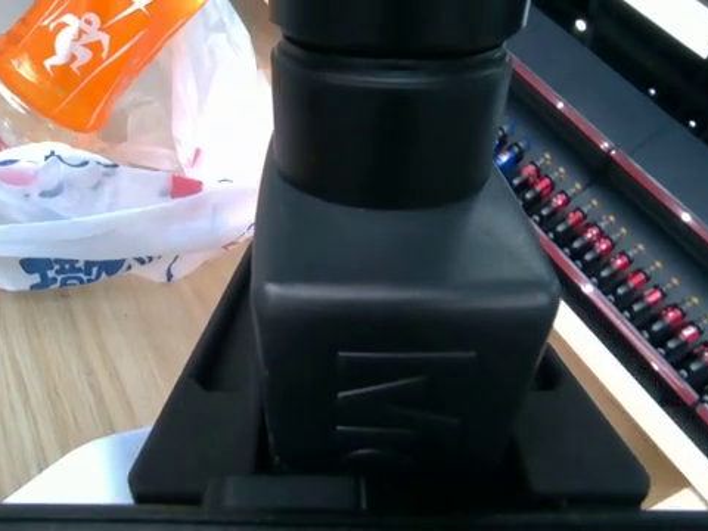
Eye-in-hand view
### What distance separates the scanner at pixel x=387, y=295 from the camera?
55 millimeters

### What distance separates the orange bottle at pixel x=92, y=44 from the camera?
259 millimeters

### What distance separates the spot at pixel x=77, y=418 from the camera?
181 millimeters

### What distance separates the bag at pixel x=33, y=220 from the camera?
174 millimeters

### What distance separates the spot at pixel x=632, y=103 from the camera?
2159 millimeters

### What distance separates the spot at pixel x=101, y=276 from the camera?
215 millimeters

